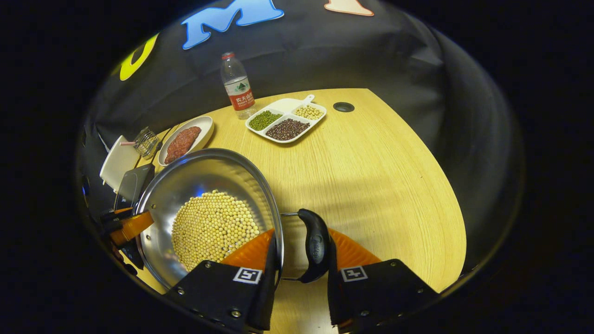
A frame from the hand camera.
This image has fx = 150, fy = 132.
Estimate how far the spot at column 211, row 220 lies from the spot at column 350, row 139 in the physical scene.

28.2 centimeters

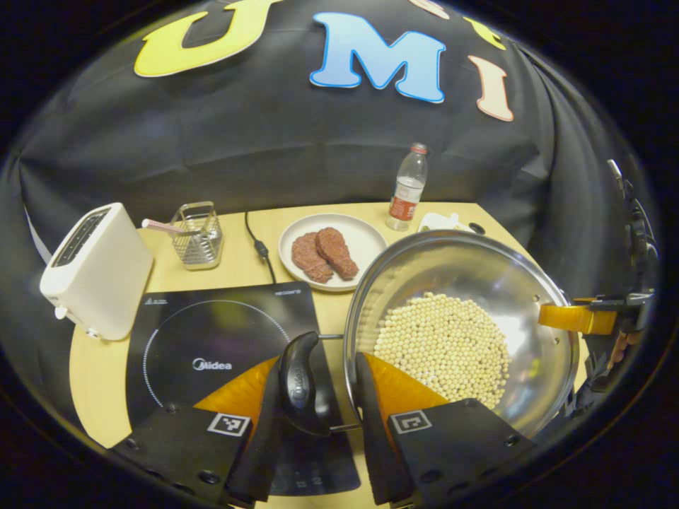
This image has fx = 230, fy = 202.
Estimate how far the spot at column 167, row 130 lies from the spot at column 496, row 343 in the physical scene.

68.1 centimeters

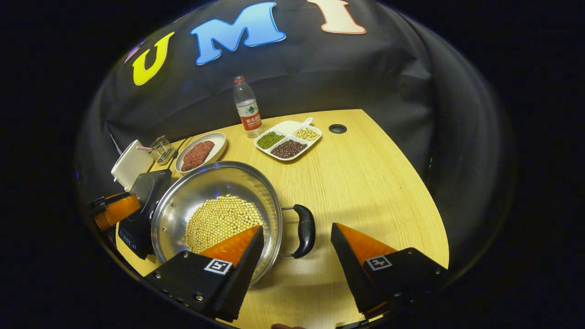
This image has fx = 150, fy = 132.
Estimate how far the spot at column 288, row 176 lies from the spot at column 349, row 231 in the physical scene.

20.3 centimeters

